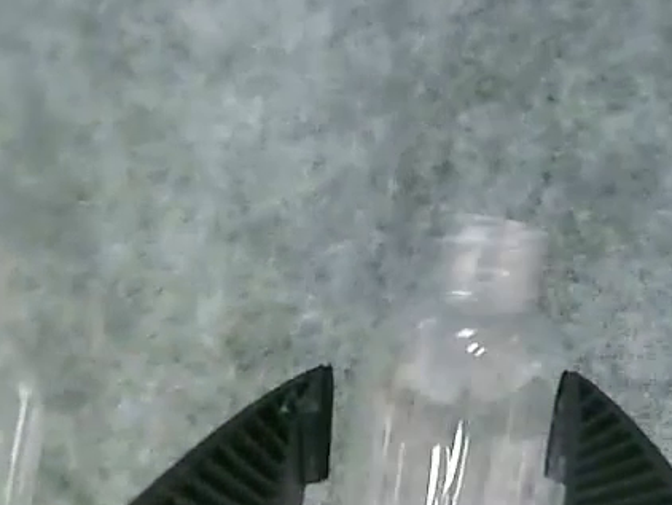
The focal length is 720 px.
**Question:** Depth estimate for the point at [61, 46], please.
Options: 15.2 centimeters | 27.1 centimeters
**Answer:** 15.2 centimeters

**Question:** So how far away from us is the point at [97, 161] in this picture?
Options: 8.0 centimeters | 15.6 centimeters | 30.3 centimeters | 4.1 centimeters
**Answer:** 15.6 centimeters

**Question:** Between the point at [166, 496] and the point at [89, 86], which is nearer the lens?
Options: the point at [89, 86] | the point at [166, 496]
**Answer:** the point at [166, 496]

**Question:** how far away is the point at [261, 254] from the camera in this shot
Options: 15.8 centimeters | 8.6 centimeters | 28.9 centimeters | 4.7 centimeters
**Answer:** 15.8 centimeters

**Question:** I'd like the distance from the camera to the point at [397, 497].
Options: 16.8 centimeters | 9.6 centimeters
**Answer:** 16.8 centimeters

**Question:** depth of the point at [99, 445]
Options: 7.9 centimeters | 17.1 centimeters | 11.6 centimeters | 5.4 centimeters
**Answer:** 17.1 centimeters

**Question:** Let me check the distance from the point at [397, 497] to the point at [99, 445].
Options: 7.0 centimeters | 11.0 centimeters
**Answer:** 7.0 centimeters

